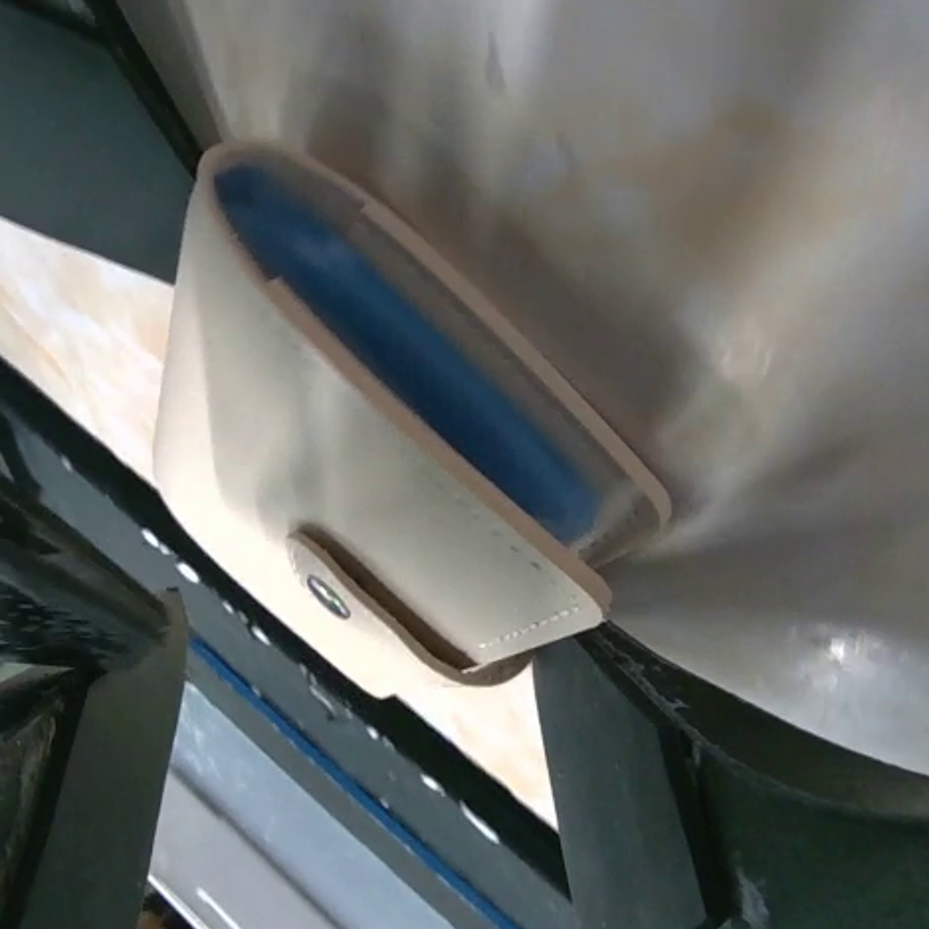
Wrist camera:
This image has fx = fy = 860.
**Question:** If I'm looking through this camera, how far away is the beige card holder at pixel column 365, row 533? Report lengths in millimetres.
**Answer:** 124 millimeters

